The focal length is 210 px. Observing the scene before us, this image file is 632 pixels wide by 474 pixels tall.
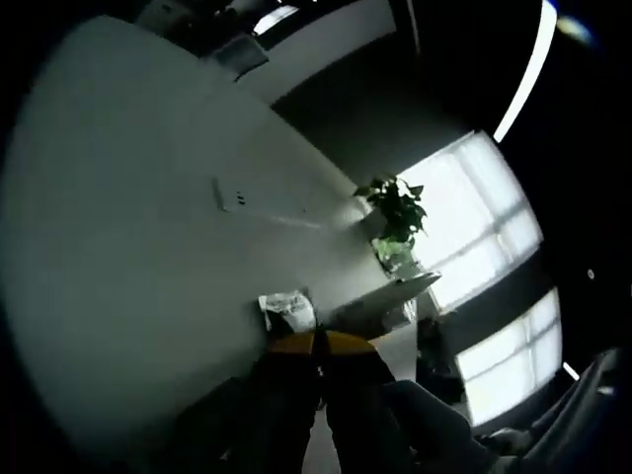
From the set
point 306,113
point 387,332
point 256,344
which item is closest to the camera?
point 256,344

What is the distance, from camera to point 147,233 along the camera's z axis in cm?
13.5

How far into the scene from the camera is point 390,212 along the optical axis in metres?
0.967

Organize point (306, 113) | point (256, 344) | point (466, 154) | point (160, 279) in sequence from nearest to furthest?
point (160, 279), point (256, 344), point (466, 154), point (306, 113)

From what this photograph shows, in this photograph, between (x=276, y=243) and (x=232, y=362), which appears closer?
(x=232, y=362)

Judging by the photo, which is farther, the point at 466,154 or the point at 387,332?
the point at 466,154

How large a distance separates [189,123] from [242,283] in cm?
26.3

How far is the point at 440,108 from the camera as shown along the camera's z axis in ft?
6.840

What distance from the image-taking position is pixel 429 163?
2.247m

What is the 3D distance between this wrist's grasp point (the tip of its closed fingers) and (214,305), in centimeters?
10.2

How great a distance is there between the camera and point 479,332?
6.094ft

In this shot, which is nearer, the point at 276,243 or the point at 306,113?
the point at 276,243

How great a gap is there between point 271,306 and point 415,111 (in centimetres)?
297.1

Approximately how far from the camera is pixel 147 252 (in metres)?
0.129

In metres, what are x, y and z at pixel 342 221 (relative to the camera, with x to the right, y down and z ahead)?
(0.077, -0.053, 0.722)

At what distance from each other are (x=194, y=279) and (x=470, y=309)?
9.107 feet

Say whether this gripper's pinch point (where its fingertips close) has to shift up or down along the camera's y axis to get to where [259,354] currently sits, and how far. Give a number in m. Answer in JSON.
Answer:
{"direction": "down", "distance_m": 0.063}

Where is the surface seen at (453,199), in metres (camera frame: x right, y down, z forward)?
(1.609, -0.445, 2.123)

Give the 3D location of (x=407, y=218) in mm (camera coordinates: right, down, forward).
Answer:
(425, -89, 955)

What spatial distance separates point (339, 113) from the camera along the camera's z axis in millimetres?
2558

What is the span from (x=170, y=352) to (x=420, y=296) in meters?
2.548

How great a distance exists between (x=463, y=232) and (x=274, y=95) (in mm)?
2909

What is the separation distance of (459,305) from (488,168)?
69.49 inches

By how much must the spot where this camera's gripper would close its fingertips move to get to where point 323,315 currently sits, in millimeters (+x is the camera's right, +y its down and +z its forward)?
(8, 71, 185)

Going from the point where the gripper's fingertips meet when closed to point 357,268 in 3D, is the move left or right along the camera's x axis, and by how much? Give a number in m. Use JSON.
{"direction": "right", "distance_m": 0.113}

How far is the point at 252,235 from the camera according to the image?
0.267 m

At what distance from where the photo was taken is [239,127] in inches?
15.74
